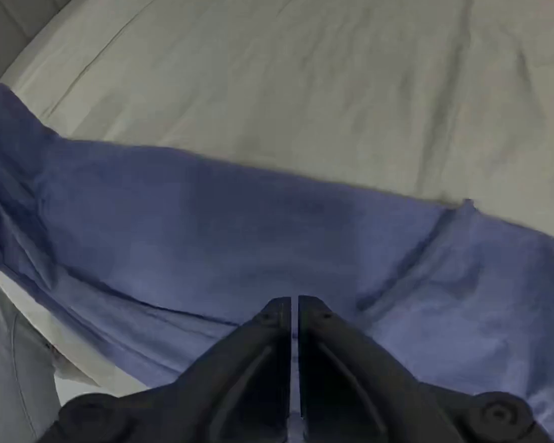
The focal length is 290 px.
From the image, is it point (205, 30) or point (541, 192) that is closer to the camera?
point (541, 192)

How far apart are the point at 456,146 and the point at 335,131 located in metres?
0.098

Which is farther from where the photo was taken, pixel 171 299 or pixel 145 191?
pixel 145 191

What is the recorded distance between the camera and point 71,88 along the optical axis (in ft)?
1.047

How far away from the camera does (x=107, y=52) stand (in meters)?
0.329

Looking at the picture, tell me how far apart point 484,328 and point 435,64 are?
23.1cm

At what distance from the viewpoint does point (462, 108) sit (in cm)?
19.5

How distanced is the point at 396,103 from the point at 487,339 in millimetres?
193

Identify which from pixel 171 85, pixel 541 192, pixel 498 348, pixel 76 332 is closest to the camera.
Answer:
pixel 498 348

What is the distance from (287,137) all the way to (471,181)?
146 millimetres

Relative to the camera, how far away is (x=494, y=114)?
0.188 meters

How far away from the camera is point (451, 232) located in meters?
0.166

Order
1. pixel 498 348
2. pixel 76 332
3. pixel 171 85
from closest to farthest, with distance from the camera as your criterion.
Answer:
pixel 498 348 → pixel 76 332 → pixel 171 85

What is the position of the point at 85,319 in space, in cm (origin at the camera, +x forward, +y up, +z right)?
(19.9, -8.6, -15.9)

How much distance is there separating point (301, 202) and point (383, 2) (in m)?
0.280

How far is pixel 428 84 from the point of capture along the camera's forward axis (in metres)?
0.209

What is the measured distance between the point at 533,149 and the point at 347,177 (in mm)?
172

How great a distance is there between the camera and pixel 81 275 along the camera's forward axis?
21.6cm

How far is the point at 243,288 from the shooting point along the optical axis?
18.3cm

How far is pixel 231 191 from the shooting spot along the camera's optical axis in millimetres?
206

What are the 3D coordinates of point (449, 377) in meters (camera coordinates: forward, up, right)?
(0.143, -0.103, 0.105)

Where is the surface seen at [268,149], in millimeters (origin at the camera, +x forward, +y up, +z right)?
(217, 56, -7)

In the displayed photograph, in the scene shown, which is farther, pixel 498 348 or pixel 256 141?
pixel 256 141
